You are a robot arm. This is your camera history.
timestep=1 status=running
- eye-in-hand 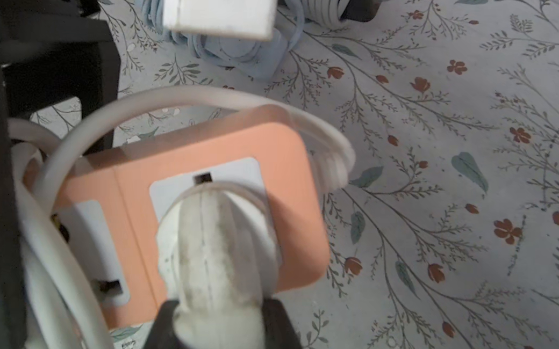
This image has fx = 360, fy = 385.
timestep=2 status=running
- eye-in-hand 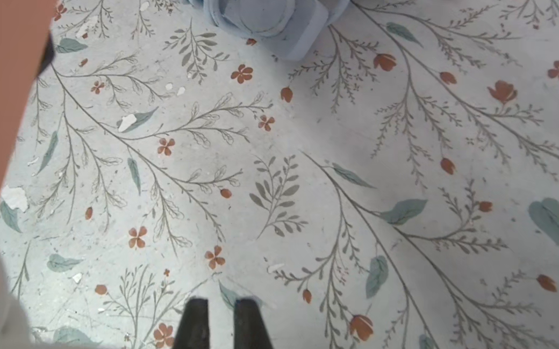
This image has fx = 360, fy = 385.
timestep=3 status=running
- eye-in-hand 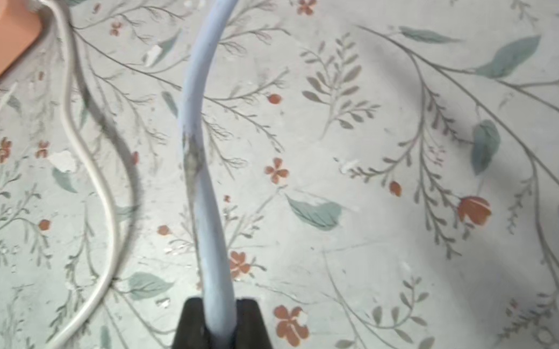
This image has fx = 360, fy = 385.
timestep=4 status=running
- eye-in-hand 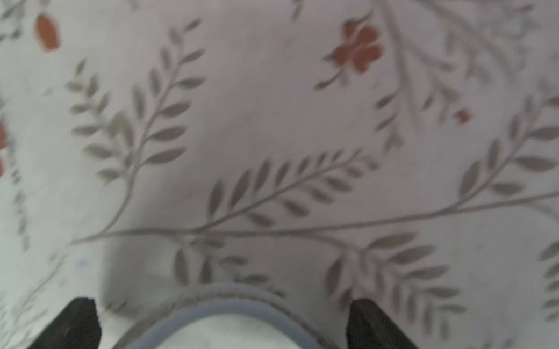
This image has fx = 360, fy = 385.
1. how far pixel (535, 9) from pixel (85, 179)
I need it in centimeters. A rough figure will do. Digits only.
13
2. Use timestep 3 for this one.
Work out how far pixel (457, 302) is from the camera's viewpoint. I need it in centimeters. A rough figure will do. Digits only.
17
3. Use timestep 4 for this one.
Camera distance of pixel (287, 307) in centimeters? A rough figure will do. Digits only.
11
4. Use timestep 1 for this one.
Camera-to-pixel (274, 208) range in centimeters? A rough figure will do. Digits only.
11
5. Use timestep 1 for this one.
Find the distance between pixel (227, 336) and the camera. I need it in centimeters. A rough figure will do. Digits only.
8
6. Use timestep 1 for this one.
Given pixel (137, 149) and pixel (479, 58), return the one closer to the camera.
pixel (137, 149)
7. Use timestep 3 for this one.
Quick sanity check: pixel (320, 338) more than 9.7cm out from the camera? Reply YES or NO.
YES
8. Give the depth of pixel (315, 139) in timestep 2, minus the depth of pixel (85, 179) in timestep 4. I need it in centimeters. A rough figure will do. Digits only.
16
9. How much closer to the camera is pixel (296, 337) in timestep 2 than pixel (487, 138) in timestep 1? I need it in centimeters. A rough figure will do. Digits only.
10
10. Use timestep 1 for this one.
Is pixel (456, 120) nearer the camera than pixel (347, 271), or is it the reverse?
pixel (347, 271)
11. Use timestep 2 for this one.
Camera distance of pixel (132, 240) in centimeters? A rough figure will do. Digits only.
24
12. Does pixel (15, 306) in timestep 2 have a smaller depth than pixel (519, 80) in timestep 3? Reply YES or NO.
YES
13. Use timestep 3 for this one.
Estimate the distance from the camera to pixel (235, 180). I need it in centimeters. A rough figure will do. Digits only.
21
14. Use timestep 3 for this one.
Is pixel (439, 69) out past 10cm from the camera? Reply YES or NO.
YES
